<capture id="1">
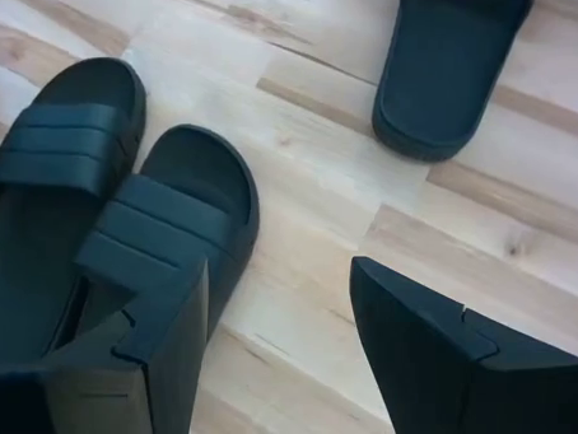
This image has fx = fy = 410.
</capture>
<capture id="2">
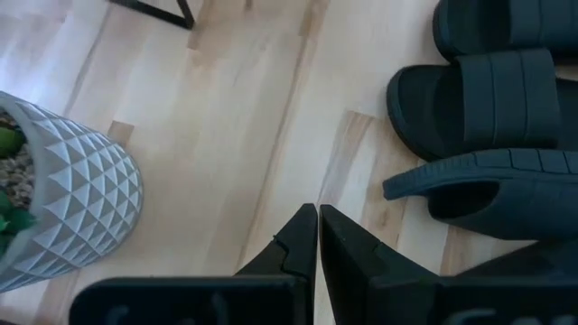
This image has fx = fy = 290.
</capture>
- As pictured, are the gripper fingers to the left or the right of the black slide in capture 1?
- Left
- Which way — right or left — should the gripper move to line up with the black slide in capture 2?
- Right
